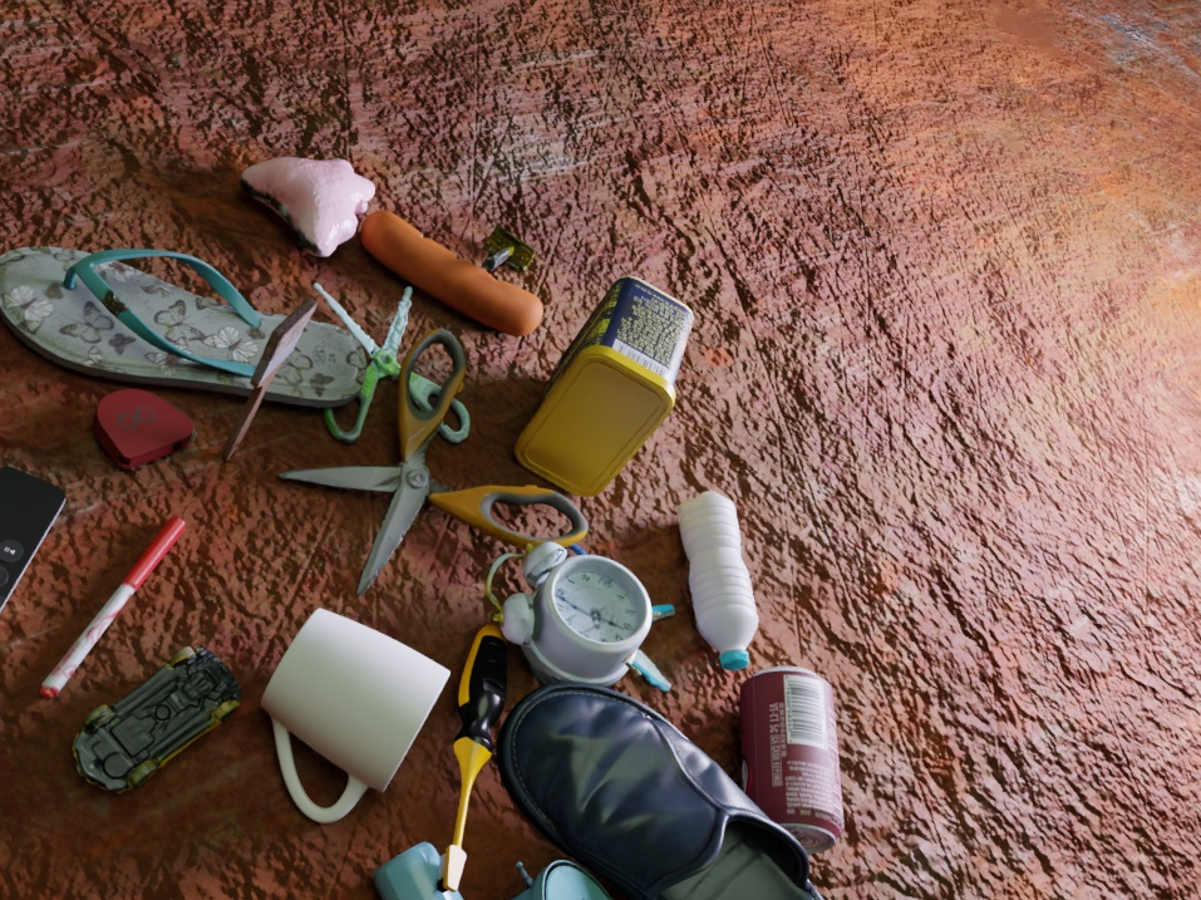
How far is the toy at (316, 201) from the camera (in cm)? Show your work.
Edge pixels: (258, 162), (345, 242)
True size across the line of sight ≈ 9.4 cm
Apparent size = sqrt((345 - 258)^2 + (242 - 162)^2) = 118 px
Focal length ≈ 1150 px
Distance from the camera = focal length * true size / apparent size = 1150 * 9.4 / 118 = 91.6 cm
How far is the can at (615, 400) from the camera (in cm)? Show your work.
Edge pixels: (666, 294), (557, 487)
True size across the line of sight ≈ 16.6 cm
Apparent size = sqrt((666 - 557)^2 + (487 - 294)^2) = 222 px
Distance from the camera = focal length * true size / apparent size = 1150 * 16.6 / 222 = 86.0 cm
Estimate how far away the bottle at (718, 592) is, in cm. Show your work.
Edge pixels: (701, 492), (736, 670)
True size across the line of sight ≈ 13.5 cm
Apparent size = sqrt((736 - 701)^2 + (670 - 492)^2) = 181 px
Distance from the camera = focal length * true size / apparent size = 1150 * 13.5 / 181 = 85.8 cm
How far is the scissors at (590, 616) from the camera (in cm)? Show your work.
Edge pixels: (533, 613), (674, 613)
True size across the line of sight ≈ 10.0 cm
Apparent size = 674 - 533 = 141 px
Distance from the camera = focal length * true size / apparent size = 1150 * 10.0 / 141 = 81.6 cm
